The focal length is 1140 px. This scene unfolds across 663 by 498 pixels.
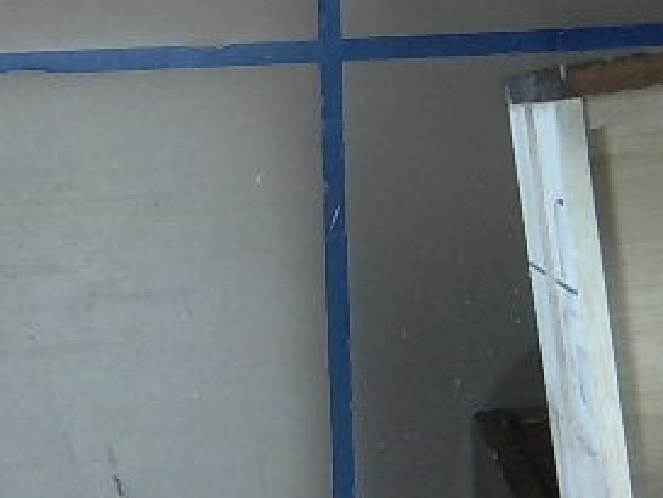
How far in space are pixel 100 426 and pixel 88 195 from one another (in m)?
0.104

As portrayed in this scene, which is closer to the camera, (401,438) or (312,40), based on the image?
(312,40)

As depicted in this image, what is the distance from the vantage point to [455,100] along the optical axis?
48.7 centimetres

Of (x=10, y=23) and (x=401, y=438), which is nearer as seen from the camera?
(x=10, y=23)

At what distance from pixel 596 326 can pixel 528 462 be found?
0.442ft

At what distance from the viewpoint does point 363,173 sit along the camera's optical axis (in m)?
0.491

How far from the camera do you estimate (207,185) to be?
1.603 ft

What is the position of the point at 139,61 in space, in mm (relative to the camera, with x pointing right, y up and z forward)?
(-82, 80, 476)

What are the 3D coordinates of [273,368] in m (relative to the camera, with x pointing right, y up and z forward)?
(-0.026, -0.052, 0.505)

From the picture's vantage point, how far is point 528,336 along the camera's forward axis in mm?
508

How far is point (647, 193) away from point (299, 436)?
0.206 metres

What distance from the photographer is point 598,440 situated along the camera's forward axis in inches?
13.58

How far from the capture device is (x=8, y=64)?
0.474 m

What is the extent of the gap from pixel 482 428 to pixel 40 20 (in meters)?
0.256

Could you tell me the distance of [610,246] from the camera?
37.7 centimetres

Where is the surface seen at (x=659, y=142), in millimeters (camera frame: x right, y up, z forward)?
(106, 35, 374)

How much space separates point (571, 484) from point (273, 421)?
0.542ft

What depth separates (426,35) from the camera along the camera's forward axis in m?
0.481

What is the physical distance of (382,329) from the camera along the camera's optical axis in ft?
1.655

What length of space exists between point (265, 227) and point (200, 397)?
0.082 m
